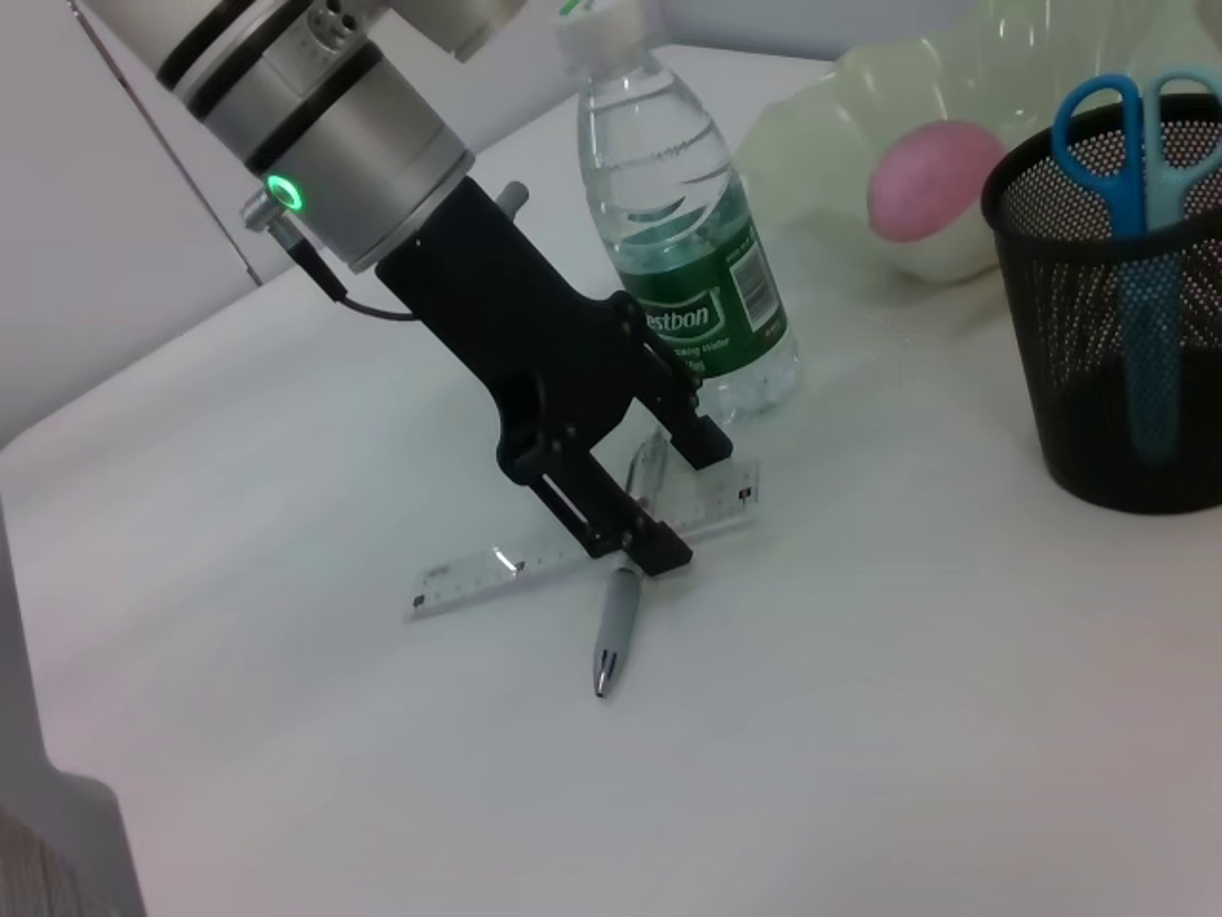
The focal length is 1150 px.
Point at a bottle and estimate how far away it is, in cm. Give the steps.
Position in the image: (682, 234)
Endpoints: (596, 231), (740, 180)
Apparent size = √((740 − 596)² + (231 − 180)²) = 153 px
Real size ≈ 5.9 cm
Depth = focal length × real size ÷ apparent size = 1150 × 5.9 ÷ 153 = 44.3 cm
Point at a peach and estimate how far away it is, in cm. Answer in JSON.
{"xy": [936, 172], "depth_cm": 48.4}
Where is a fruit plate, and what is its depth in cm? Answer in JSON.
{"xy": [841, 115], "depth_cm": 60.4}
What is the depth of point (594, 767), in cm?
37.5
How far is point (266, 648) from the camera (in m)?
0.50
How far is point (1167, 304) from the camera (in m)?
0.32
